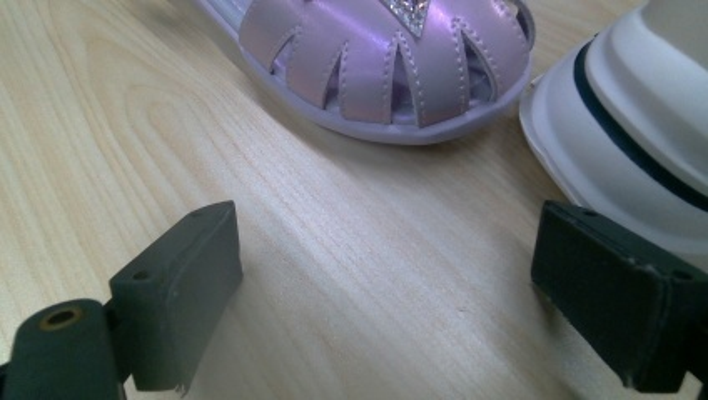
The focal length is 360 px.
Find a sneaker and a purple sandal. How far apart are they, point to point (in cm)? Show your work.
Sneaker: pixel (633, 109), depth ≈ 8.1 cm
Purple sandal: pixel (384, 67), depth ≈ 9.8 cm
Offset in the image plane ≈ 5.7 cm
Depth offset = 9.8 − 8.1 = 1.7 cm
Total distance = √(offset in the image plane² + depth offset²) = √(5.7² + 1.7²) = 5.9 cm
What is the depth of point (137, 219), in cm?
11.1
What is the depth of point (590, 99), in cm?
9.1
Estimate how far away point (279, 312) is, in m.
0.097
